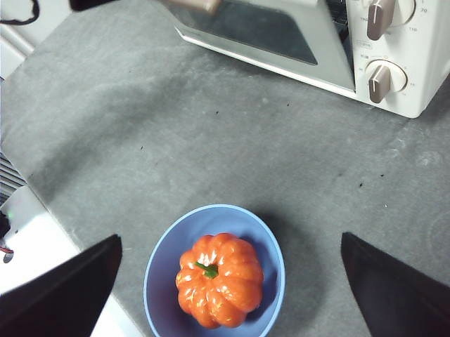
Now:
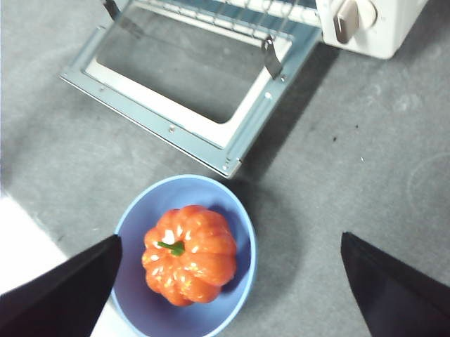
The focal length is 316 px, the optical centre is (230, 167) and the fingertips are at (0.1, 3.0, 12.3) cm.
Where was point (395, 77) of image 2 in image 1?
[418, 135]
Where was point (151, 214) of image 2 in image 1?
[186, 238]
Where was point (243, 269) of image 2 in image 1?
[269, 299]
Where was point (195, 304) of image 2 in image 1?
[222, 327]
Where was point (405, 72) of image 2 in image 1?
[428, 131]
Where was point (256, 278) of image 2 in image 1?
[280, 310]
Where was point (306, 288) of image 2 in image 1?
[327, 324]
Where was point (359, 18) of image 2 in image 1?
[391, 82]
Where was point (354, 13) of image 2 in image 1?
[387, 78]
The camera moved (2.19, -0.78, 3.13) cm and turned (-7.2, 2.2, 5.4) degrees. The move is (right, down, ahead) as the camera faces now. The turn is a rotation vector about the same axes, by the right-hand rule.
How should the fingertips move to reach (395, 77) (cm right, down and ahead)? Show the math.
Match in image 1: (418, 135)
Lens distortion: small
Without the rotation = (418, 135) rotated by (7.2, -2.2, -5.4) degrees = (401, 78)
Disparity in x = 401 − 395 = 6 px, too small to triangulate
Depth by eye ≈ 29.1 cm
Right of the camera ≈ 15.0 cm
Down from the camera ≈ -8.2 cm
Offset = (right, down, depth) − fingertips = (15.0, -8.2, 29.1) − (0.1, 3.0, 12.3) = (14.9, -11.2, 16.8) cm
Between the fingers? no
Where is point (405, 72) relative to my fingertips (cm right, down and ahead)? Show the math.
Match in image 1: (428, 131)
Lens distortion: small
Without the rotation = (428, 131) rotated by (7.2, -2.2, -5.4) degrees = (410, 73)
Disparity in x = 410 − 405 = 5 px, too small to triangulate
Depth by eye ≈ 28.9 cm
Right of the camera ≈ 15.8 cm
Down from the camera ≈ -8.6 cm
Offset = (right, down, depth) − fingertips = (15.8, -8.6, 28.9) − (0.1, 3.0, 12.3) = (15.7, -11.6, 16.6) cm
Between the fingers? no
